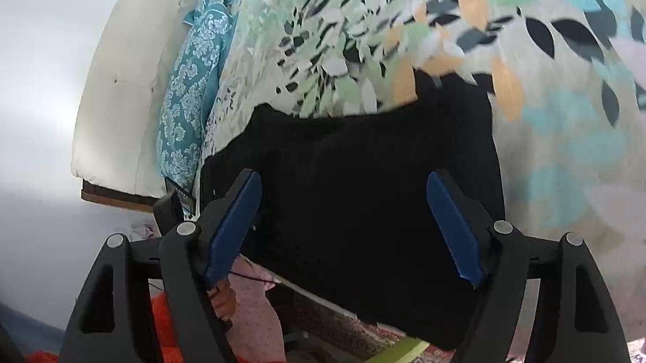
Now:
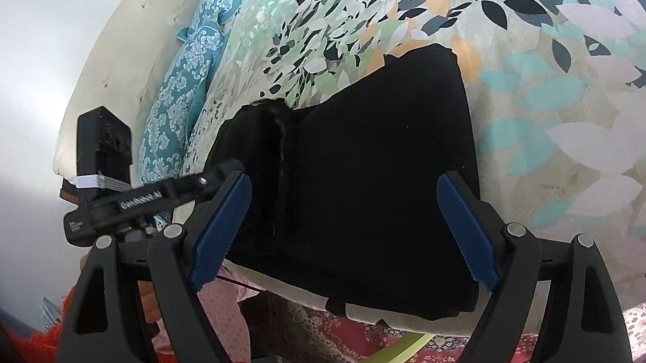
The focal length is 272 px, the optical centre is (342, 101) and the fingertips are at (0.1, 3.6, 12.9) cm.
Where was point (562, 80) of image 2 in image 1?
[607, 133]
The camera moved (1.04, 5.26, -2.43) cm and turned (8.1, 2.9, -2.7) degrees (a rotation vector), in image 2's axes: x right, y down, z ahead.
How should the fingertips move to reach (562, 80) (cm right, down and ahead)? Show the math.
Match in image 1: (607, 133)
Lens distortion: too large to triangulate
Depth ≈ 12.6 cm
Right of the camera ≈ 13.6 cm
Down from the camera ≈ -1.3 cm
From the fingertips = (right, down, depth) - fingertips = (13.6, -1.3, 12.6) - (0.1, 3.6, 12.9) = (13.5, -4.9, -0.3) cm
Between the fingers? no
